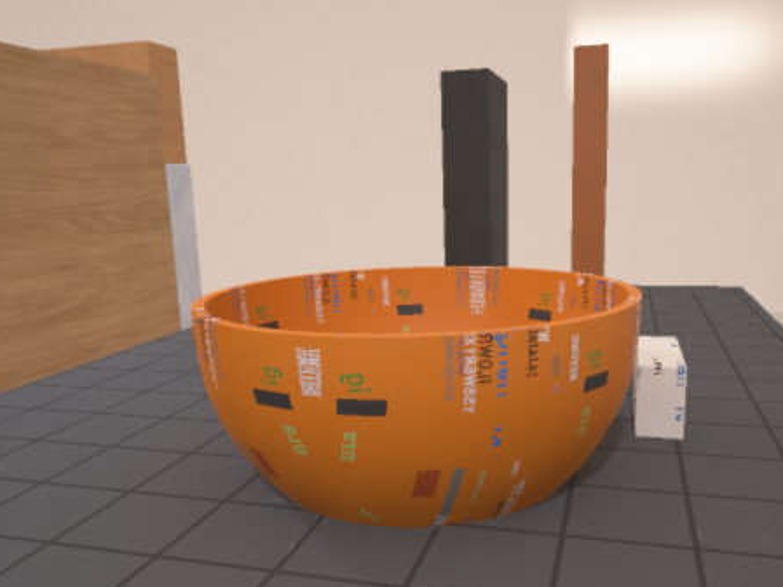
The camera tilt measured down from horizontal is 9 degrees.
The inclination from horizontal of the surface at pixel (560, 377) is 85 degrees.
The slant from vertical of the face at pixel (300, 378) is 5 degrees.
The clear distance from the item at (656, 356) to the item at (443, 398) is 1.7 cm.
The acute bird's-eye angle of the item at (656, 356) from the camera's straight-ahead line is 18 degrees.
